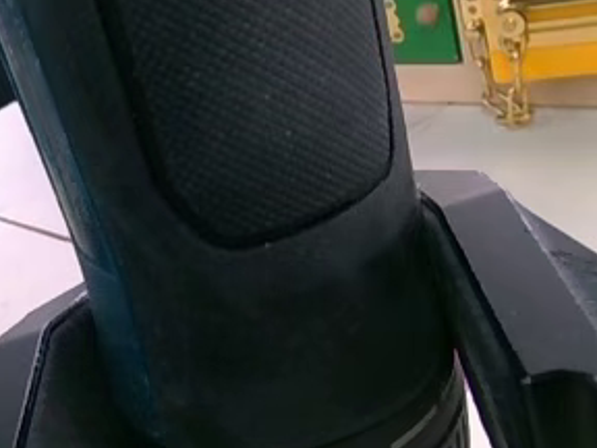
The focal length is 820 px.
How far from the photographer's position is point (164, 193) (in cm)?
6.5

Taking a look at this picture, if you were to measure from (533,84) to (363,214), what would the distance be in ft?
1.304

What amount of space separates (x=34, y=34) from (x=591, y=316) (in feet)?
0.156

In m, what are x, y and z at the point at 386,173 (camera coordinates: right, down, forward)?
(0.008, -0.005, 0.073)

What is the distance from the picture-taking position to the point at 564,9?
397 millimetres

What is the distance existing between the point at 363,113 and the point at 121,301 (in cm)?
2.7

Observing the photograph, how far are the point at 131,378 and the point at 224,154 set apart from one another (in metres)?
0.025

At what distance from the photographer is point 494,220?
78 millimetres

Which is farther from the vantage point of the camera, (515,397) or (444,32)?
(444,32)

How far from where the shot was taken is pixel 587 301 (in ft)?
0.215

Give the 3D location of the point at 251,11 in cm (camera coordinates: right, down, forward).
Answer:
(-0.4, -1.6, 6.2)

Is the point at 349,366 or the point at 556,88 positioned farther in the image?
the point at 556,88

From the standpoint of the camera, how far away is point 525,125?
441 millimetres

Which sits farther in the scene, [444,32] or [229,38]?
[444,32]

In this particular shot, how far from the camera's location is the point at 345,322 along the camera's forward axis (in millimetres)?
74

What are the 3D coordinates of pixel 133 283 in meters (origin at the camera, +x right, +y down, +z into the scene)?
(-0.014, 0.005, 0.070)

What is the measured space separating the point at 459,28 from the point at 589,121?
0.271 ft

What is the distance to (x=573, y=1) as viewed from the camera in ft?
1.290

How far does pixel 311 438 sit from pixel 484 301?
0.021 meters

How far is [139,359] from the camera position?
0.243ft

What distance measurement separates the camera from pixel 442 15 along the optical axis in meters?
0.447
